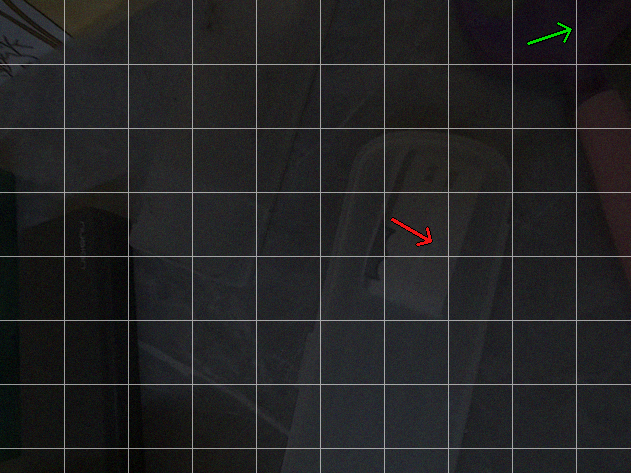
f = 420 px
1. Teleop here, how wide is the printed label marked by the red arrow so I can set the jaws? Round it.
~0.04 m
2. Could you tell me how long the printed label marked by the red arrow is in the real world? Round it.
~0.07 m
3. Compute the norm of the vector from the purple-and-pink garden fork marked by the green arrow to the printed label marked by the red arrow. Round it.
~0.10 m
